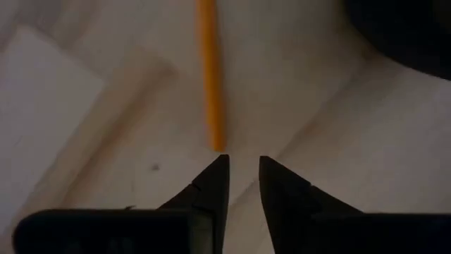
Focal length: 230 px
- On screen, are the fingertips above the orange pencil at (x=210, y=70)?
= no
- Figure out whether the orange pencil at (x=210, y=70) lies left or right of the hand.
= left
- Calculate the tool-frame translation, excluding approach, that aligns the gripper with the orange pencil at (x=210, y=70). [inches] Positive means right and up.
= (-0.7, 1.7)
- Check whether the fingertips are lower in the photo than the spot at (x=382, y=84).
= yes
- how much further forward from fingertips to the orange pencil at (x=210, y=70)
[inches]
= 0.7
